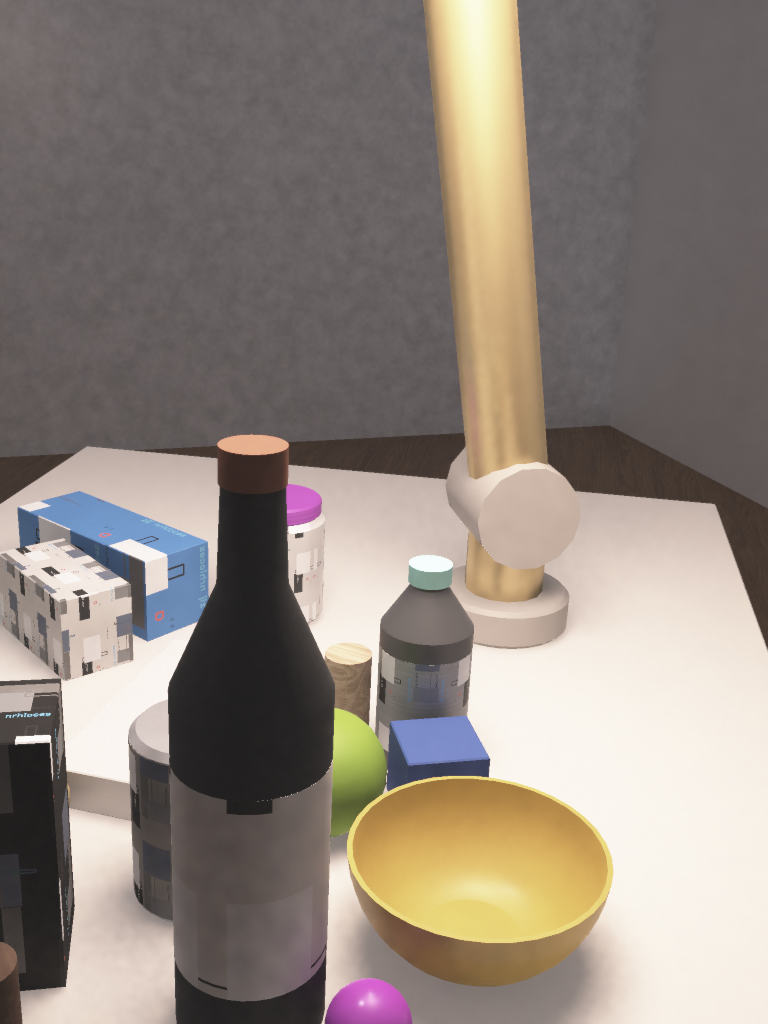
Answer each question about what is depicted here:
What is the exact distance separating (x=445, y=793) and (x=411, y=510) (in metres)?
0.650

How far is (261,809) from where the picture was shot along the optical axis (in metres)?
0.489

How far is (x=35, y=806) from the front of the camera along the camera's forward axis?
1.773 ft

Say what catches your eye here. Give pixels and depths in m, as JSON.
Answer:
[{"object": "box", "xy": [66, 608], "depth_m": 0.864}]

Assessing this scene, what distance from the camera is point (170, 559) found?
3.116ft

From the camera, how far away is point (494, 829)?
672 millimetres

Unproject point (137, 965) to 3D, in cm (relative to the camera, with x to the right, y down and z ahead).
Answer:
(-13.2, 24.3, 59.7)

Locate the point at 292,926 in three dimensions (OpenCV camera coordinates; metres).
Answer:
(-0.043, 0.193, 0.518)

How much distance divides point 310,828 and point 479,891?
0.193 metres

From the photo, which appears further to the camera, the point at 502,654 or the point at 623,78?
the point at 623,78

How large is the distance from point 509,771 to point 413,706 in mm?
92

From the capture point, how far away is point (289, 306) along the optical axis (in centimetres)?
421.8

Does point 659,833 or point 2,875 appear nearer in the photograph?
point 2,875

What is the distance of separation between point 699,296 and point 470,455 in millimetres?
3490

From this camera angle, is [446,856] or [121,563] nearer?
[446,856]

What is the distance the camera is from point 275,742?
1.573ft

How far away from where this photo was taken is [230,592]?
479 millimetres

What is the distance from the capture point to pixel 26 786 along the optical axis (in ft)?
1.758
